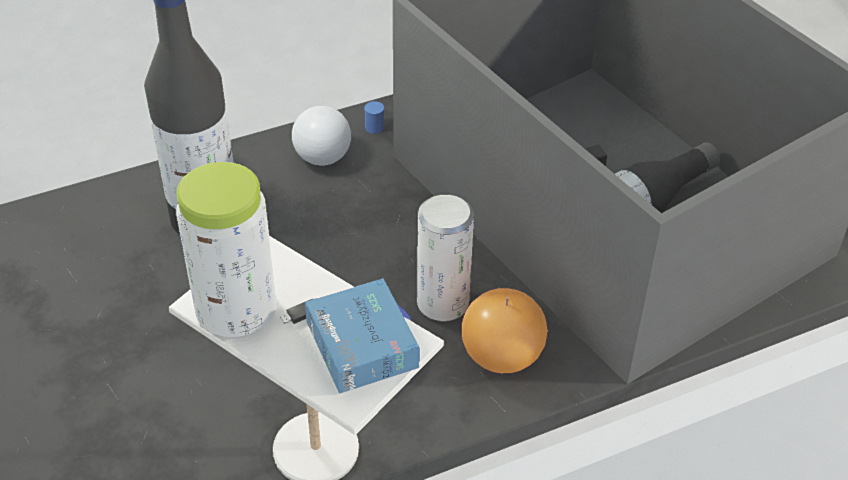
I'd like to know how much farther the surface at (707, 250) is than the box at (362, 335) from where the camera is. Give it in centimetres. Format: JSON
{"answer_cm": 16}

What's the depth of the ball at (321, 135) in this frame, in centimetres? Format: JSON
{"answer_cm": 136}

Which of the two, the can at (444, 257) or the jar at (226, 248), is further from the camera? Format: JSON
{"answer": "can"}

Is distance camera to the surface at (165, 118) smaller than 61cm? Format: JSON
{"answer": false}

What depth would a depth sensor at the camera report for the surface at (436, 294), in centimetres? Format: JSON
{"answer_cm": 122}

